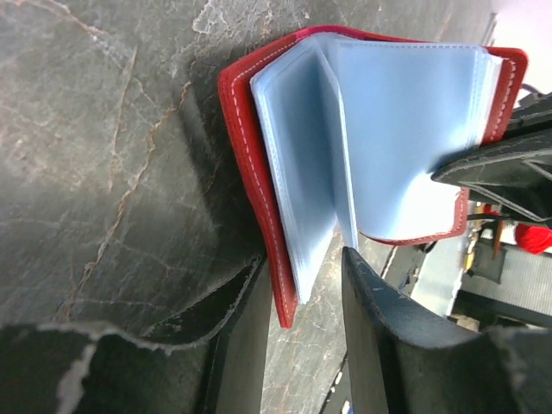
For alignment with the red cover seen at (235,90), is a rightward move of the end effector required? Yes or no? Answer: no
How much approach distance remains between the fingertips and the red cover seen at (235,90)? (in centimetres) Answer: 1.0
